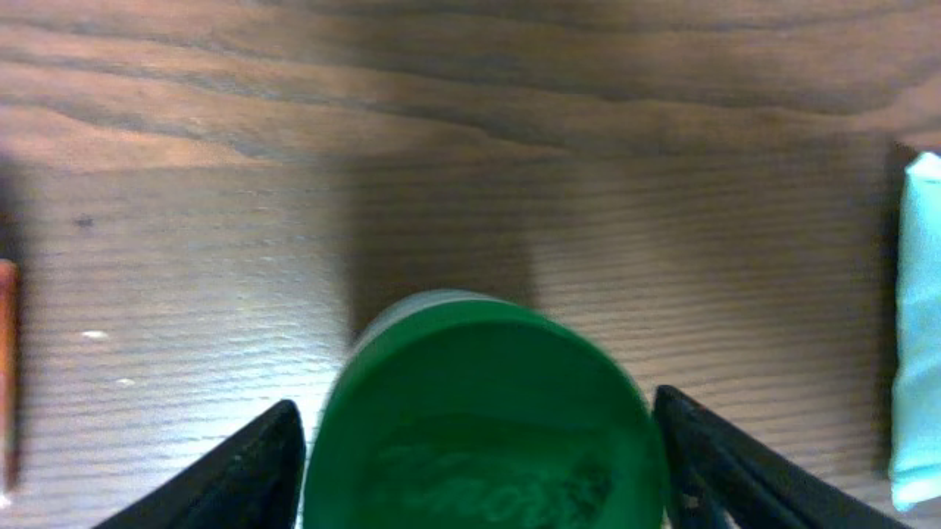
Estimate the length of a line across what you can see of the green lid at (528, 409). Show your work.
Real size: about 5.7 cm
Edges: (325, 409), (646, 409)
Apparent size = 646 - 325 = 321 px
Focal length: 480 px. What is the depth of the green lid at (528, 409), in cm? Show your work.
Depth = focal length * real size / apparent size = 480 * 5.7 / 321 = 8.5 cm
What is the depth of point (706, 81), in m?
0.183
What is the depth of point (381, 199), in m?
0.164
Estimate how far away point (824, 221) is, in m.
0.188
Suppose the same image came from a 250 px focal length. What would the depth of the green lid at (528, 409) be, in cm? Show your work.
Depth = focal length * real size / apparent size = 250 * 5.7 / 321 = 4.4 cm
